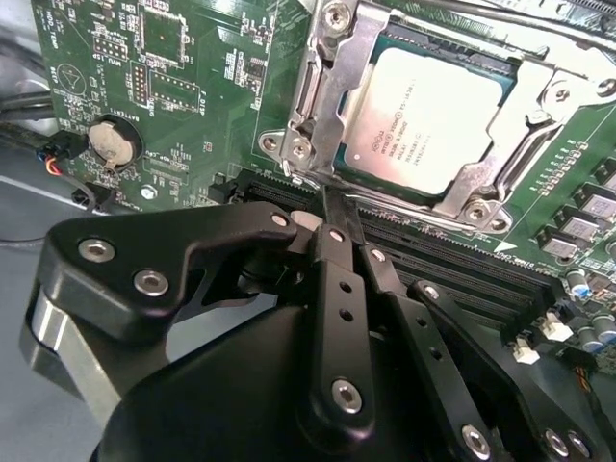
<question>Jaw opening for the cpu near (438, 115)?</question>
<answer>0.049 m</answer>
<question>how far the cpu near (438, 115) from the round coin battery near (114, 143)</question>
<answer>0.131 m</answer>
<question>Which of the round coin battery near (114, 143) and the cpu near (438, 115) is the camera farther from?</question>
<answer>The round coin battery</answer>
